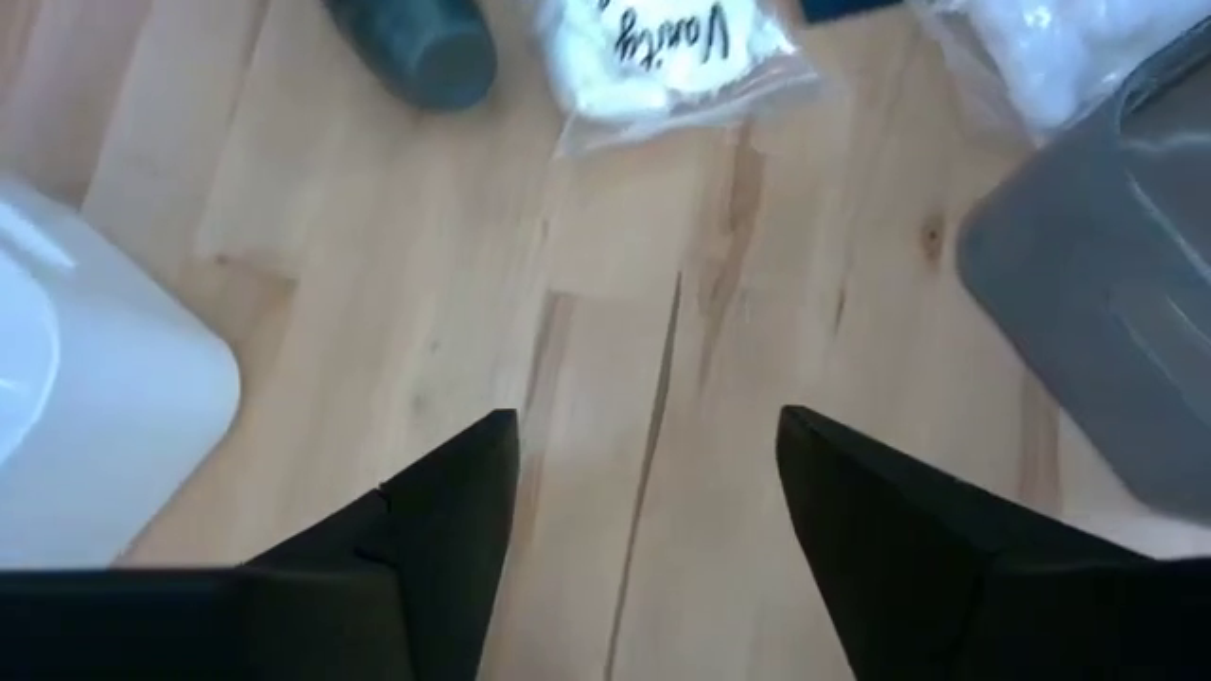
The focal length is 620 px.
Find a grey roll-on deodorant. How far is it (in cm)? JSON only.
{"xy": [422, 38], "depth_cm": 18.8}
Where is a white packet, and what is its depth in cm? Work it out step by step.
Pixel: (663, 65)
Edges: (550, 77), (788, 31)
Apparent size = √((788 - 550)² + (77 - 31)²) = 242 px
Physical size ≈ 8.6 cm
Depth = focal length · physical size / apparent size = 620 · 8.6 / 242 = 22.0 cm
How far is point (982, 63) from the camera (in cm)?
22.4
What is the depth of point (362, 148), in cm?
22.7
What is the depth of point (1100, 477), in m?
0.20
